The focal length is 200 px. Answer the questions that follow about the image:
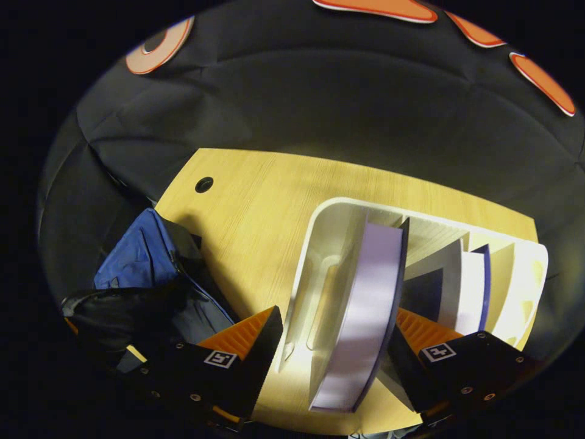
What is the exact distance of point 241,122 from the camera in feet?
1.138

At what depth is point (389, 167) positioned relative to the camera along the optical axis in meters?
0.370

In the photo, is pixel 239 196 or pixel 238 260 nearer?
pixel 238 260

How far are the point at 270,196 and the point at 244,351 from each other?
35.2cm

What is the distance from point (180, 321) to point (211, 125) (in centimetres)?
44.8

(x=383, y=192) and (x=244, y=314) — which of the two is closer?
(x=244, y=314)

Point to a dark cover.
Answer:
(401,272)

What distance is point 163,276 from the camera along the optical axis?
0.758ft

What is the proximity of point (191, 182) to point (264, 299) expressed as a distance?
0.392 meters

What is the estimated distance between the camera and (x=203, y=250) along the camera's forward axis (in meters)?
0.373

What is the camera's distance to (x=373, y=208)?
16.8 cm

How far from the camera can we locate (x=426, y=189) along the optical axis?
357 mm

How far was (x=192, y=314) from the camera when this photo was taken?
0.287 m

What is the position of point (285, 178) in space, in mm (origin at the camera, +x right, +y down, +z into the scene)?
(-17, -100, 420)

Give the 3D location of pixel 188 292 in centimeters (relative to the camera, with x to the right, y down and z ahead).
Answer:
(-19.7, 14.7, 30.1)

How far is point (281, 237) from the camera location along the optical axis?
353mm

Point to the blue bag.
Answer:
[138, 256]

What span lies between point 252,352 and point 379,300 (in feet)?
0.274

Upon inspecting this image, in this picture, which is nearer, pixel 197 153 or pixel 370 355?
pixel 370 355
